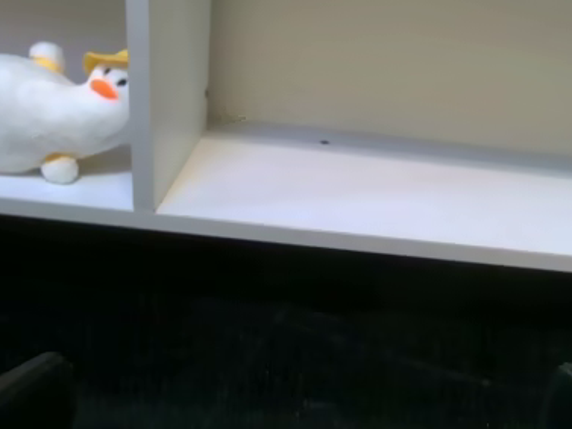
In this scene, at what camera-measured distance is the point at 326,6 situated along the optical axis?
428mm

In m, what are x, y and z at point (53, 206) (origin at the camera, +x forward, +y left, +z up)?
(0.312, 0.142, 0.005)

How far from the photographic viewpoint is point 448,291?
15.76 inches

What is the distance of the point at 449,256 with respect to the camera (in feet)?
1.042

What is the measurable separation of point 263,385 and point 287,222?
10.2 centimetres

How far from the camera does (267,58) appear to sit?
1.475 ft

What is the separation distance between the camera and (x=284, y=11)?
430 millimetres

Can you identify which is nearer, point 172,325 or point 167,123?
point 167,123

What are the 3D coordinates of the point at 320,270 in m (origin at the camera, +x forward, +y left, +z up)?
(0.415, -0.030, -0.047)

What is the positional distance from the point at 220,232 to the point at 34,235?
0.682 ft

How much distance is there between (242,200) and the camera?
33.9 centimetres

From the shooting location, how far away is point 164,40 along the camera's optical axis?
0.290 meters

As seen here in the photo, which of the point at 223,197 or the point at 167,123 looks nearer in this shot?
the point at 167,123

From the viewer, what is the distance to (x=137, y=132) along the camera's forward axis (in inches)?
11.17

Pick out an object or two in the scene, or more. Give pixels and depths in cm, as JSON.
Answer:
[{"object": "shelf", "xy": [465, 209], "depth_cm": 36.2}]

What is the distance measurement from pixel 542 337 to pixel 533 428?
91 mm

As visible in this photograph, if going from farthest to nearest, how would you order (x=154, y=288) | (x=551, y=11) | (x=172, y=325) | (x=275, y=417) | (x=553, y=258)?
(x=551, y=11), (x=154, y=288), (x=172, y=325), (x=553, y=258), (x=275, y=417)

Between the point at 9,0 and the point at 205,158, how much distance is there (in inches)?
8.49
